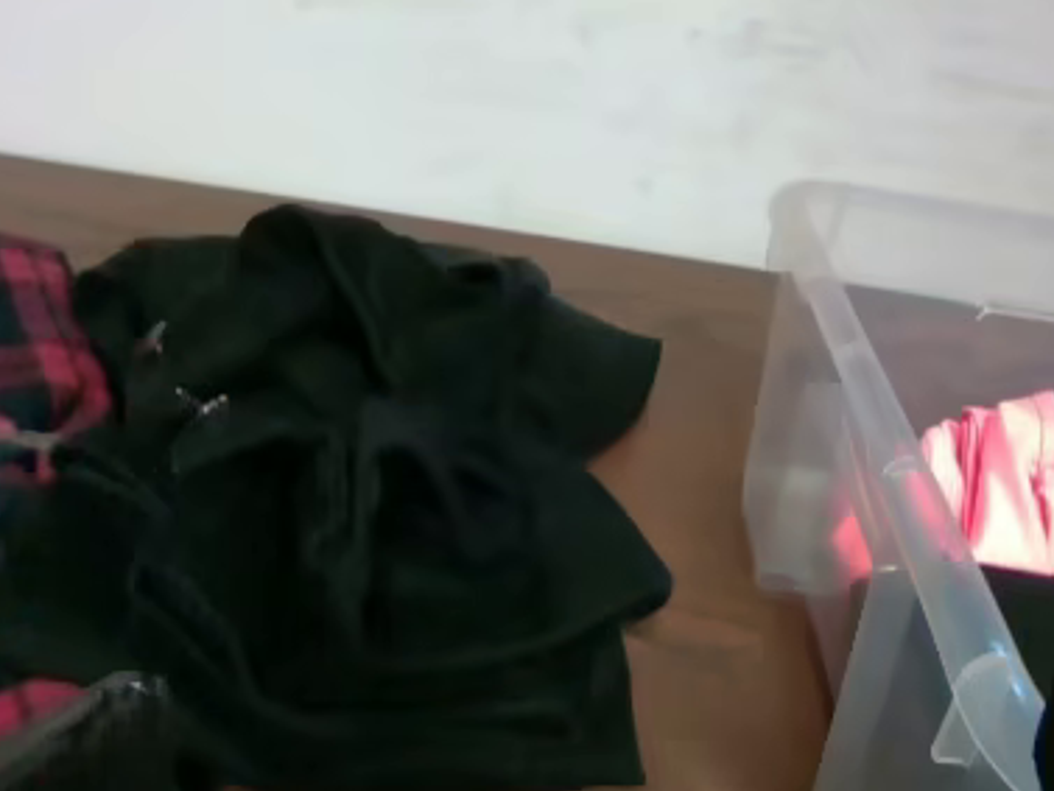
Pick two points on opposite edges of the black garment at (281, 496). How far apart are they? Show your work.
Real size ≈ 19.3 cm
Opposite edges: (73, 442), (665, 597)
Size in pixels = √((665 - 73)² + (597 - 442)²) = 612 px
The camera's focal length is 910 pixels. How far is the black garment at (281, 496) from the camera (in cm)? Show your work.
Depth = focal length × real size / size in pixels = 910 × 19.3 / 612 = 28.7 cm
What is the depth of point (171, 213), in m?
0.562
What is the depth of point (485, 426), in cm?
32.9
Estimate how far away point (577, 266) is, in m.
0.581
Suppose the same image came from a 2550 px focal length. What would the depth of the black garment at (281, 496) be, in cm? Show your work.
Depth = focal length × real size / size in pixels = 2550 × 19.3 / 612 = 80.4 cm
